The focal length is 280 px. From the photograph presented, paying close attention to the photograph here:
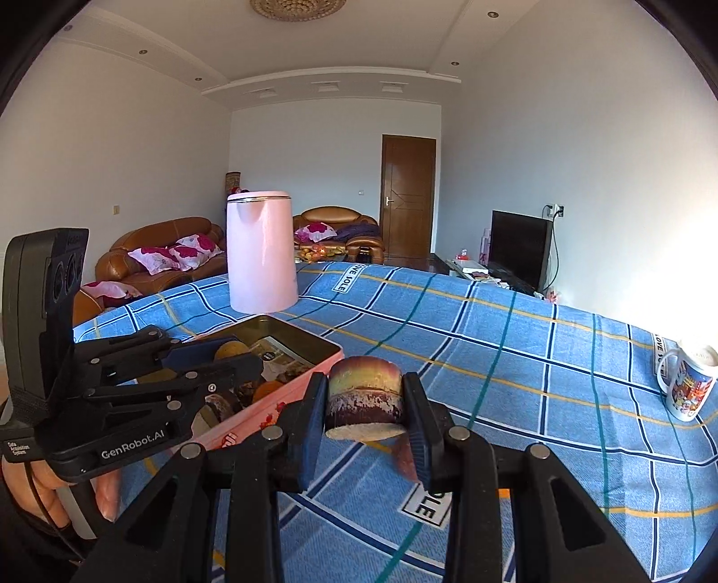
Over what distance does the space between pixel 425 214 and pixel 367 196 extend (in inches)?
39.05

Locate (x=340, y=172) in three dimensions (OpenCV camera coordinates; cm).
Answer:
(-34.1, -215.7, 396.9)

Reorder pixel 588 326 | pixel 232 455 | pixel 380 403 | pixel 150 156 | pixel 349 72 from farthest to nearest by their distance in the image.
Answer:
pixel 349 72 > pixel 150 156 > pixel 588 326 > pixel 380 403 > pixel 232 455

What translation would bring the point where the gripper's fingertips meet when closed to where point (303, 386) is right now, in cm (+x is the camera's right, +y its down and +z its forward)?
(-5.4, 3.3, 10.9)

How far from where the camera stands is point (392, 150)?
153.18 inches

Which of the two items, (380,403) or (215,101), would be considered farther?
(215,101)

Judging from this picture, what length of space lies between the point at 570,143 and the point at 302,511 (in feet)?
6.360

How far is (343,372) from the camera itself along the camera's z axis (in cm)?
10.8

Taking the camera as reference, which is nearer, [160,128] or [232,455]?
[232,455]

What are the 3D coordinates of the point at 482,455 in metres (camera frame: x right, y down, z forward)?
(0.034, 0.042, 0.066)

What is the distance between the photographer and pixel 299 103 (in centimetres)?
349.4

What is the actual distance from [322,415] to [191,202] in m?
4.110

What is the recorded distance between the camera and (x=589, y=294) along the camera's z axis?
109.9 cm

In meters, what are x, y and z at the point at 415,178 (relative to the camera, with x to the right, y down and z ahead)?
(0.858, -2.126, 4.070)

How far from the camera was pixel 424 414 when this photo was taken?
87mm

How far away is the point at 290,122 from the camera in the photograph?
3614 millimetres

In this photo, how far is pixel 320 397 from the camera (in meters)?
0.101

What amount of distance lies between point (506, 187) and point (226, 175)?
413.0 centimetres

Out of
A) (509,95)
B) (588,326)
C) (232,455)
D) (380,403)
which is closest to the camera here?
(232,455)

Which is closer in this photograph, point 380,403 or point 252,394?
point 380,403

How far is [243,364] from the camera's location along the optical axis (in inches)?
5.94

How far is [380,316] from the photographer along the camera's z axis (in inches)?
18.13

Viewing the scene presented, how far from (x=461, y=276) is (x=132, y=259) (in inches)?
110.97

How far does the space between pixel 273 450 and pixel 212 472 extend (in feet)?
0.068

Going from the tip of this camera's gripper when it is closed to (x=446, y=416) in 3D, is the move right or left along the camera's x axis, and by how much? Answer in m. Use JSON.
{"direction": "right", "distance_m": 0.028}

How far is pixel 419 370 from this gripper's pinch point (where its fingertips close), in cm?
21.0

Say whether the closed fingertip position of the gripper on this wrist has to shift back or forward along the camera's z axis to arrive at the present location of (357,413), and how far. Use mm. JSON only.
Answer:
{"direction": "back", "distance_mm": 34}
